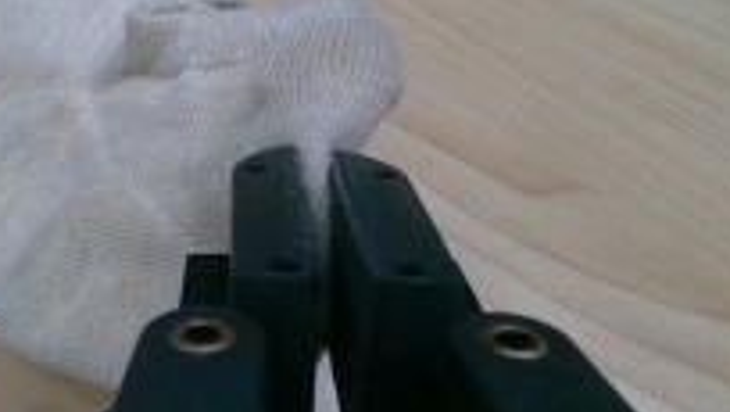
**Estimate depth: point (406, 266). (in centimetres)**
Roughly 7.8 cm.

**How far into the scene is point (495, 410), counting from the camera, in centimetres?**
About 6.3 cm.

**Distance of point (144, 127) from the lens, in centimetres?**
It's 11.0 cm away.

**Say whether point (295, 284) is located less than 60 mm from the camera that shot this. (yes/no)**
no

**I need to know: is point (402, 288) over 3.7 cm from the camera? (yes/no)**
yes

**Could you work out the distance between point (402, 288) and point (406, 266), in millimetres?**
~4 mm

